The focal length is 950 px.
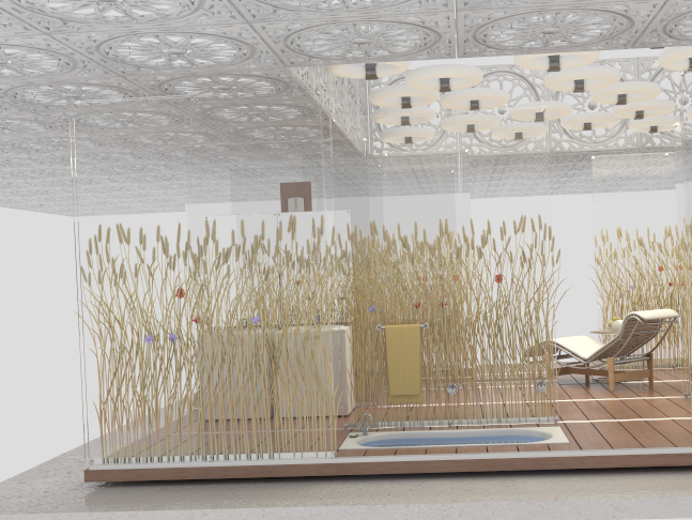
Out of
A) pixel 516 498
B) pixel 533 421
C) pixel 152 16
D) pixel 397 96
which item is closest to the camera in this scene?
pixel 152 16

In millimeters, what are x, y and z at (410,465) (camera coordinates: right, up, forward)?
(451, -1448, 6617)

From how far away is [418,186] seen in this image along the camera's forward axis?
25.8 ft

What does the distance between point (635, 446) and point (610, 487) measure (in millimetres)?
588

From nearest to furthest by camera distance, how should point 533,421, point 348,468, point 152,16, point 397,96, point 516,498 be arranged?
1. point 152,16
2. point 516,498
3. point 348,468
4. point 533,421
5. point 397,96

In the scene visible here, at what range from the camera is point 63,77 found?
23.0 feet

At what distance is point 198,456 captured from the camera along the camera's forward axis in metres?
6.78

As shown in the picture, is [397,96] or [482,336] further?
[397,96]

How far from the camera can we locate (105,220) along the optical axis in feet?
22.6

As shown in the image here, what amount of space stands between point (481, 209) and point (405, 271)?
81cm

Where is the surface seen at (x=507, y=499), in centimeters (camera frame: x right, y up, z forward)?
(102, -151, 591)

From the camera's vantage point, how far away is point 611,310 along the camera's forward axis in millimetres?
11303

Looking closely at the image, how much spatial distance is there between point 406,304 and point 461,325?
19.1 inches

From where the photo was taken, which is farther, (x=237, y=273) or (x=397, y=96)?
(x=397, y=96)

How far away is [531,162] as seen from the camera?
7749mm

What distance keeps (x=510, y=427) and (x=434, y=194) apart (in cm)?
203

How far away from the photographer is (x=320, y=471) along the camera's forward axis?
670cm

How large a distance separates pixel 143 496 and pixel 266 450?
0.88m

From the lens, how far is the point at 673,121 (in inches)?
459

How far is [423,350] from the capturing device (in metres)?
7.84

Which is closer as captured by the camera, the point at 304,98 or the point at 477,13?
the point at 477,13

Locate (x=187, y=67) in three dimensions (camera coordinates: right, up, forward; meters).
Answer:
(-1.11, 1.35, 6.81)

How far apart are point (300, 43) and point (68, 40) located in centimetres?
141
